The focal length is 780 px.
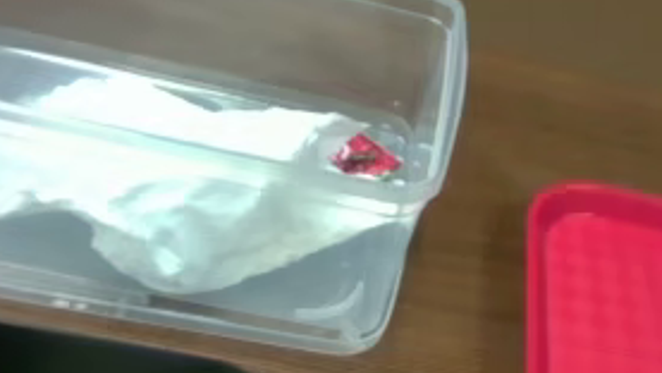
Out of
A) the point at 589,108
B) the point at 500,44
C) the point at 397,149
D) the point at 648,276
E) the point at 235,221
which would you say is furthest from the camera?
the point at 500,44

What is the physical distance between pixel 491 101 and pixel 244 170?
0.901 ft

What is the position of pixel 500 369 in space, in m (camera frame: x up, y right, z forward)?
(-0.087, 0.081, 0.364)

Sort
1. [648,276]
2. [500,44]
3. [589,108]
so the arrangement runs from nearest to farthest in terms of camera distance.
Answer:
[648,276], [589,108], [500,44]

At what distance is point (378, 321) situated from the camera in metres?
0.373

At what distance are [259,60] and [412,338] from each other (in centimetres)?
19.2

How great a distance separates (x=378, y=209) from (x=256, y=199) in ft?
0.181

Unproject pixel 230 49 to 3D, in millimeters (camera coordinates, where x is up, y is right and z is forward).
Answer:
(80, -55, 468)

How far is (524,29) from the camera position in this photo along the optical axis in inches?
22.90

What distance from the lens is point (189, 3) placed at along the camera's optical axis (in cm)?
45.4

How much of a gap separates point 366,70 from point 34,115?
205 millimetres

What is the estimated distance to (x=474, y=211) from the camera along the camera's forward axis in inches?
17.68

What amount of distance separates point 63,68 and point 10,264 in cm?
16.0

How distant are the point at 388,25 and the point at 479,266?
0.469 feet

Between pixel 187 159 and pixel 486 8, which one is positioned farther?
pixel 486 8

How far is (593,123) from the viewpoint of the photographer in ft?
1.763

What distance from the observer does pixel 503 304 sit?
0.395m

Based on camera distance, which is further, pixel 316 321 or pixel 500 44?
pixel 500 44

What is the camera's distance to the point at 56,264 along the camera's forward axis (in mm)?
350

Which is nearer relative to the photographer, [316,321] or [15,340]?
[15,340]

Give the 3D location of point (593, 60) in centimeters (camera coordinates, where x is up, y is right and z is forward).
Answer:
(9.9, 20.7, 58.6)

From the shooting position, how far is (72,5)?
47.1 cm

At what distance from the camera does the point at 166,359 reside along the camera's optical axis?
0.301 meters
